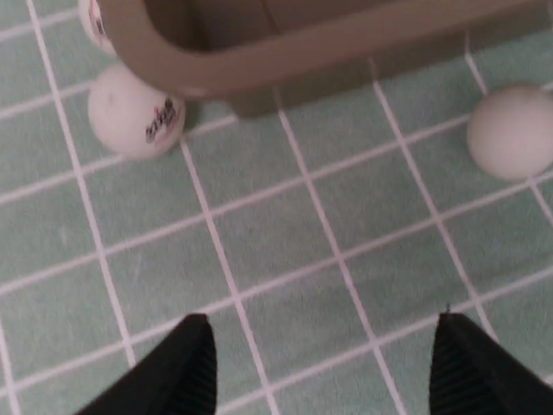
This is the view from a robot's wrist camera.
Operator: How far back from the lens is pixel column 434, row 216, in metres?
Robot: 0.273
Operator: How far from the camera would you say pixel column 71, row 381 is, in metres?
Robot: 0.256
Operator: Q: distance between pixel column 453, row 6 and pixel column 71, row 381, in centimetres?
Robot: 20.4
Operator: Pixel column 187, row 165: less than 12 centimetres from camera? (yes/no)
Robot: no
